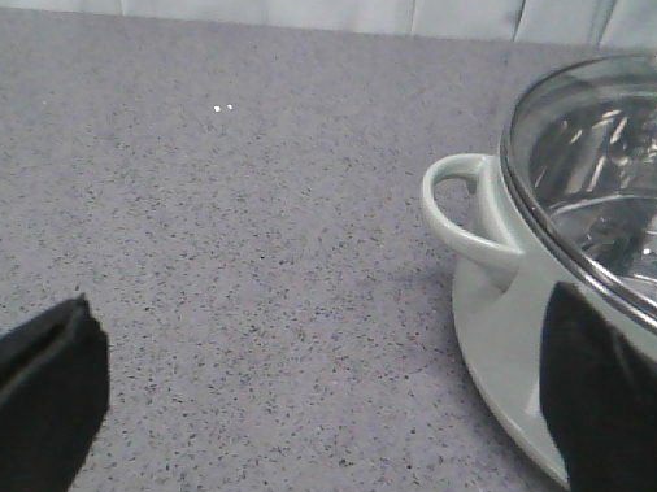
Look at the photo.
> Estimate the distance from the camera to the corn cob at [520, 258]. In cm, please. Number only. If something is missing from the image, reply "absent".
absent
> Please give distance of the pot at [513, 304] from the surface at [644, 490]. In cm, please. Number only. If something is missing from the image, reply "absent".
21.0
